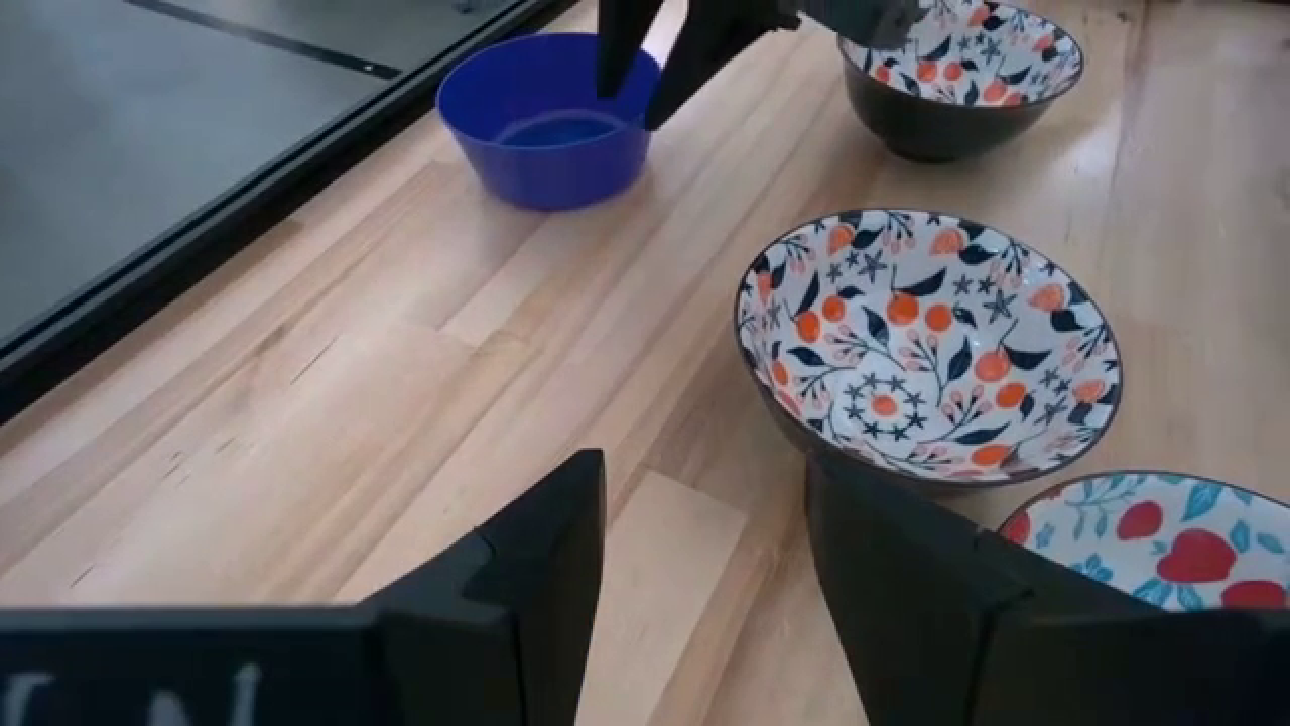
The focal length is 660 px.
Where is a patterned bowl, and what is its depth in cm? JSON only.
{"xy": [916, 103], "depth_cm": 30.6}
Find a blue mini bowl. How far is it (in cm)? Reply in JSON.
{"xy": [585, 164], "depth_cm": 32.1}
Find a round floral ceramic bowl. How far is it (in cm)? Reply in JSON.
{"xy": [1172, 535], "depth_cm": 18.2}
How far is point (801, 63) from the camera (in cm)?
43.6
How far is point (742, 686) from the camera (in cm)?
20.0
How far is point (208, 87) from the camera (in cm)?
220.5
